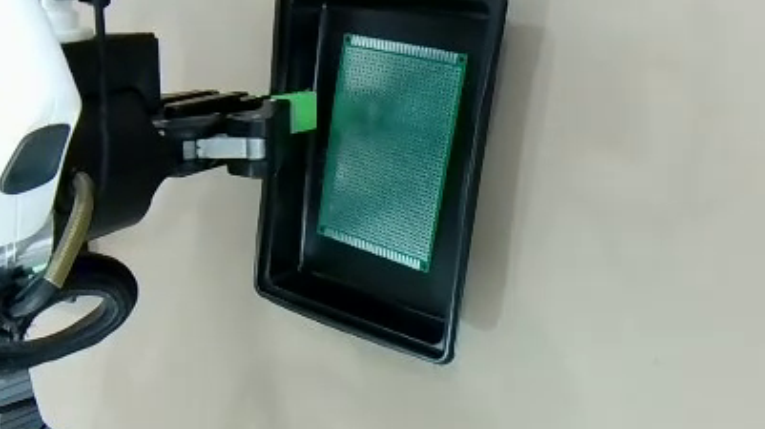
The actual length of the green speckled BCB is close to 11.8 centimeters.
